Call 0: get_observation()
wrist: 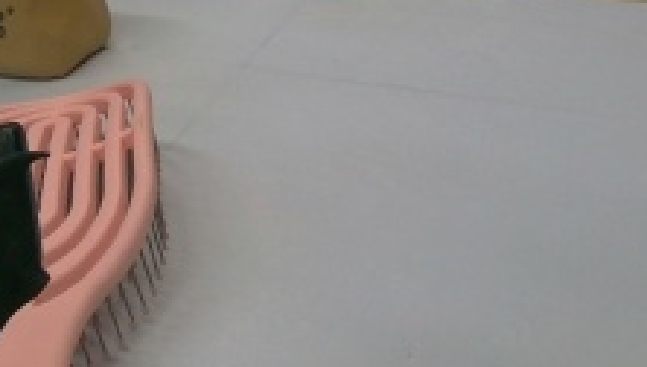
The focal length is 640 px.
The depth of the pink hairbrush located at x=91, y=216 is 18 cm.
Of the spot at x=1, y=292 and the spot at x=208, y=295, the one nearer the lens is the spot at x=1, y=292.
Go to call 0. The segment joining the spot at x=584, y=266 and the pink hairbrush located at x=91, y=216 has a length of 15 cm.
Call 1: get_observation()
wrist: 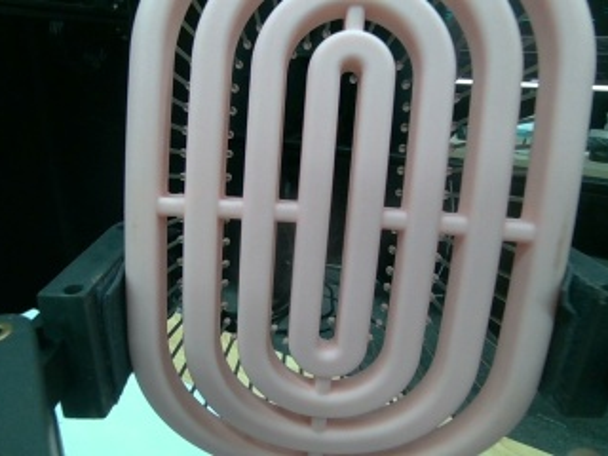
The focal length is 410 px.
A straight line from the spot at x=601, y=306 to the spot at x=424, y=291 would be 3 cm long.
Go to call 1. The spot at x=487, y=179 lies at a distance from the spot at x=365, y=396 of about 4 cm.
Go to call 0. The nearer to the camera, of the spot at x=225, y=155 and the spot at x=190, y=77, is the spot at x=225, y=155.
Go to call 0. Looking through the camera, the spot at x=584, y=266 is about 21 cm away.
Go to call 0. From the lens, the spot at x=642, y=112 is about 29 cm away.
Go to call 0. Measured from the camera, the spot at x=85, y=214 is 17 cm away.
